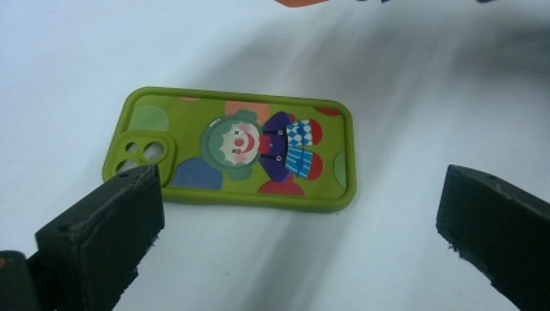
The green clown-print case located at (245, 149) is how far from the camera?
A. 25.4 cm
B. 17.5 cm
B. 17.5 cm
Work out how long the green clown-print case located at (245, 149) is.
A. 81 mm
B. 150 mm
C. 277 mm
B. 150 mm
